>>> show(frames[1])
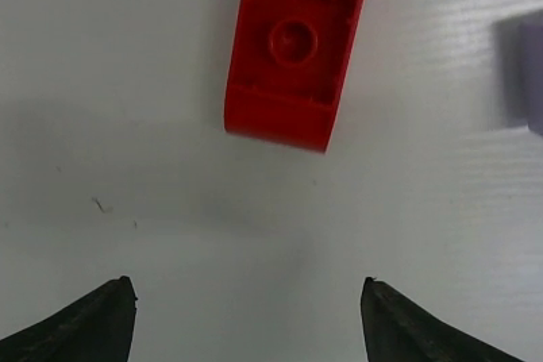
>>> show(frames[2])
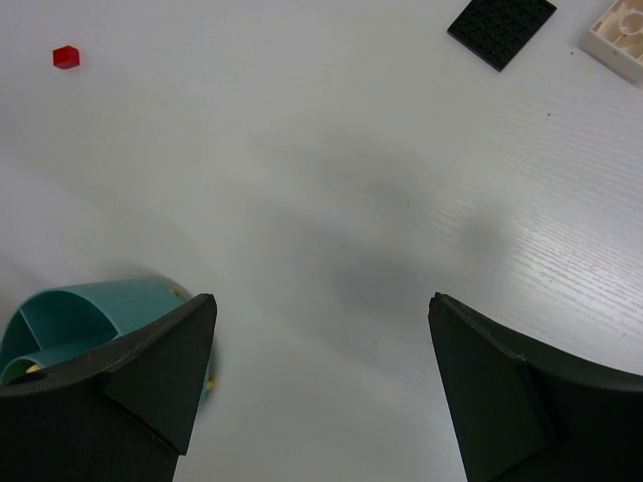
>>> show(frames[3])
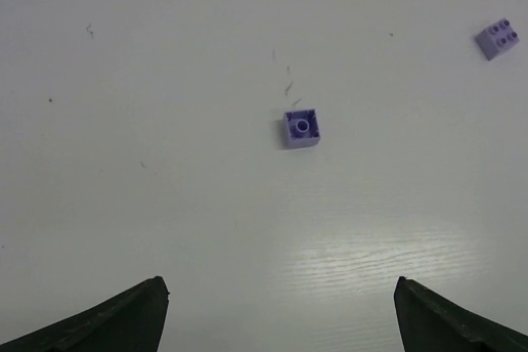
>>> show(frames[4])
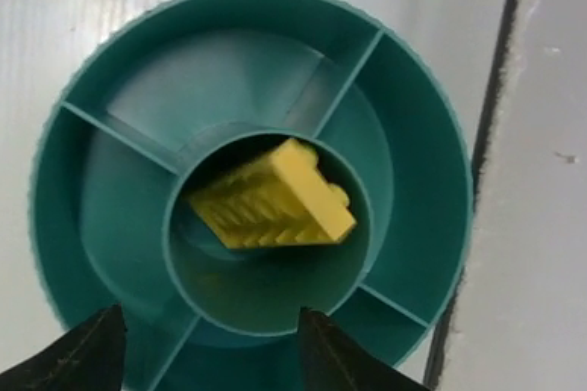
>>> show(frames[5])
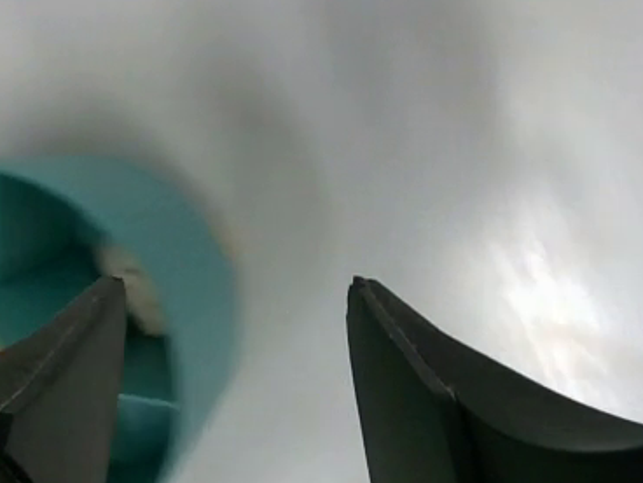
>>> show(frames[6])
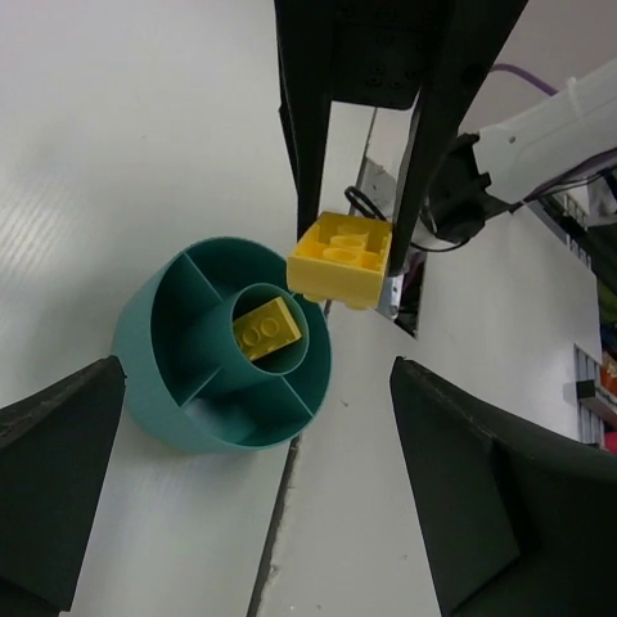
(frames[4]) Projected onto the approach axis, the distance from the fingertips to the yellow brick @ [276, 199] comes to 4.9 centimetres.
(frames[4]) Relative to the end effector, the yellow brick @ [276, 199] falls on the right.
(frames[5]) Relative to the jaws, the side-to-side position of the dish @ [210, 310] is 1.2 centimetres to the left.
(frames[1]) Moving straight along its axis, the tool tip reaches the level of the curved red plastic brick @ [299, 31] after 5.1 centimetres.
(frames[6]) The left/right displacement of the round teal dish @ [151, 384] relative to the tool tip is 7.0 centimetres to the left.
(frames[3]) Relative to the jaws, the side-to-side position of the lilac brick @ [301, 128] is 1.3 centimetres to the right.
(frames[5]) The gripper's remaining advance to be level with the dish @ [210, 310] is 6.1 centimetres.
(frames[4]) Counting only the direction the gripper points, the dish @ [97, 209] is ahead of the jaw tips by 9.9 centimetres.
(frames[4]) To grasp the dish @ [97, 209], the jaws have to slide left.
